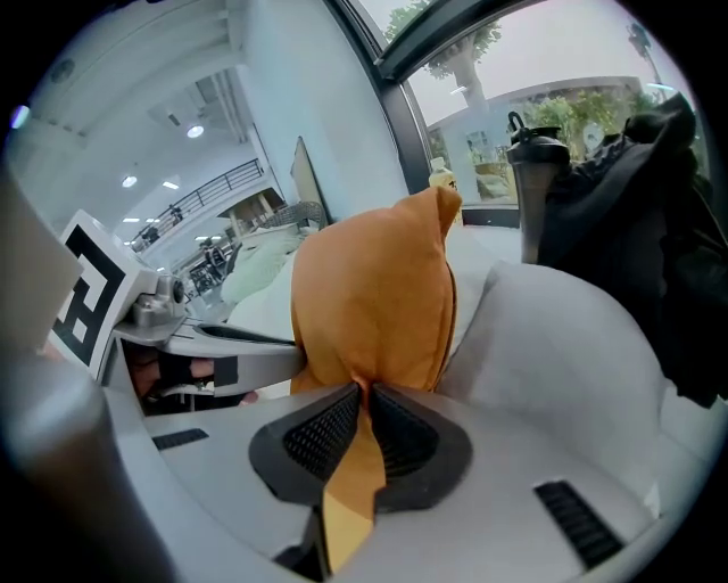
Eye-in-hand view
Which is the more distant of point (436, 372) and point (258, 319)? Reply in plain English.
I think point (258, 319).
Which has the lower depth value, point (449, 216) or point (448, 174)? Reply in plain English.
Point (449, 216) is closer.
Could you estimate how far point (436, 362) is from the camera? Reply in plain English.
I'd say 116 mm.
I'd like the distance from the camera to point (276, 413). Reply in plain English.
Close to 62 mm.
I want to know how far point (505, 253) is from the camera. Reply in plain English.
About 294 mm.
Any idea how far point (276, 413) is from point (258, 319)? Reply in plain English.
Looks like 397 mm.
